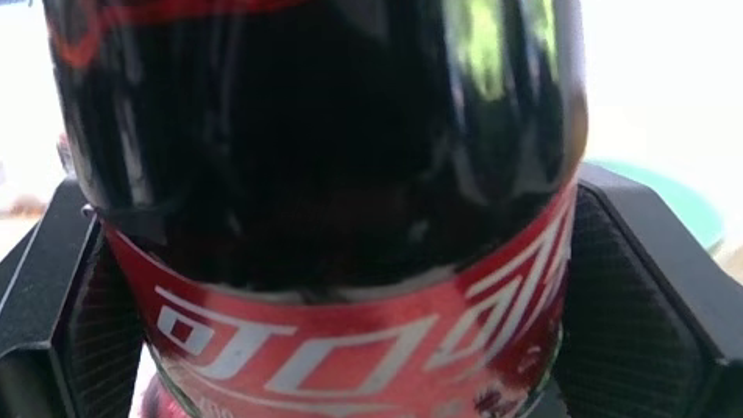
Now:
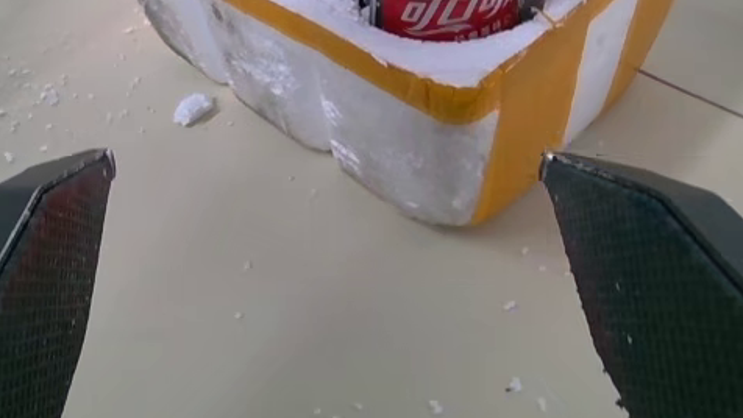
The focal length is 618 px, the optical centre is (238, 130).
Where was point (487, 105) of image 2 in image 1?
out of view
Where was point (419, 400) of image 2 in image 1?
out of view
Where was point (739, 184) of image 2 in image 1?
out of view
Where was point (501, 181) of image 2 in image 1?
out of view
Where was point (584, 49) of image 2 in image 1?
out of view
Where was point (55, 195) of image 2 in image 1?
on the gripper
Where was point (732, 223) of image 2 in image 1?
on the gripper
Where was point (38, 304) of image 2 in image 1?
on the gripper
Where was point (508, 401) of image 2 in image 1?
out of view
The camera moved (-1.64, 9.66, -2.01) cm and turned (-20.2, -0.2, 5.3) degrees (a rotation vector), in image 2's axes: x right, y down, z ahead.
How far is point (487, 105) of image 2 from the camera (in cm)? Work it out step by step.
In image 1: out of view, so can't triangulate
Depth by eye ~ 19.0 cm
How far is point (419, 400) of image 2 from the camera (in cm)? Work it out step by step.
In image 1: out of view, so can't triangulate
Depth by eye ~ 22.3 cm
